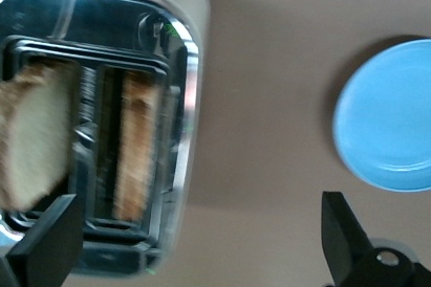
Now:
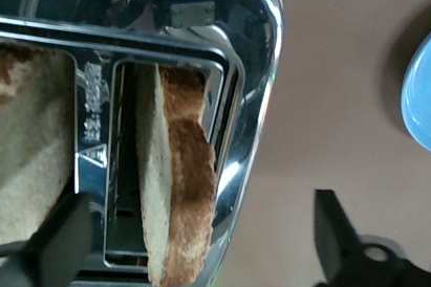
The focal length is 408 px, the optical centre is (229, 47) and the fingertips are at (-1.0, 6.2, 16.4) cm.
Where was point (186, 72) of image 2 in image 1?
[143, 76]
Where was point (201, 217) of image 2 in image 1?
[143, 150]
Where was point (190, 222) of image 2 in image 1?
[137, 153]
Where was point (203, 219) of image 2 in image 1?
[144, 151]
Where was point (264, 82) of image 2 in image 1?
[187, 81]
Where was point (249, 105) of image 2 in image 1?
[178, 96]
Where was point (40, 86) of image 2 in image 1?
[59, 84]
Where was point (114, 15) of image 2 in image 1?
[103, 39]
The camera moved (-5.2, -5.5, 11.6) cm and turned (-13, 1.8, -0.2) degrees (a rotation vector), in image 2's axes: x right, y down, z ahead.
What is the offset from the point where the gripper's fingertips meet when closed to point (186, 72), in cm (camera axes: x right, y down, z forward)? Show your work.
In image 1: (143, 76)
Lens distortion: small
With the camera's turn undone = (143, 76) rotated by (13, -1.8, 0.2) degrees = (129, -18)
Parallax in y = -18 − 72 = -90 px
Pixels from centre = -18 − 47 = -65 px
Depth = (focal length × move down − pixels from centre × move ahead) / parallax = (408 × (-5.5) − (-65) × 11.6) / (-90) = (-2244 − (-754)) / (-90) = -1490 / (-90) = 16.6 cm
Right of the camera = (x − centre x) × depth / focal length = (186 − 229) × 16.6 / 408 = -1.7 cm
Down from the camera = (y − centre y) × depth / focal length = (72 − 47) × 16.6 / 408 = 1.0 cm
Offset = (right, down, depth) − fingertips = (-1.7, 1.0, 16.6) − (-1.0, 6.2, 16.4) = (-0.7, -5.2, 0.2) cm
Between the fingers? no
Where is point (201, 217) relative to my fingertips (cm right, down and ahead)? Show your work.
In image 1: (143, 150)
Lens distortion: small
With the camera's turn undone = (143, 150) rotated by (13, -1.8, 0.2) degrees = (132, 55)
Parallax in y = 55 − 217 = -162 px
Pixels from centre = 55 − 47 = 8 px
Depth = (focal length × move down − pixels from centre × move ahead) / parallax = (408 × (-5.5) − 8 × 11.6) / (-162) = (-2244 − 92.8) / (-162) = -2336.8 / (-162) = 14.4 cm
Right of the camera = (x − centre x) × depth / focal length = (201 − 229) × 14.4 / 408 = -1.0 cm
Down from the camera = (y − centre y) × depth / focal length = (217 − 47) × 14.4 / 408 = 6.0 cm
Offset = (right, down, depth) − fingertips = (-1.0, 6.0, 14.4) − (-1.0, 6.2, 16.4) = (0.0, -0.2, -2.0) cm
Between the fingers? yes
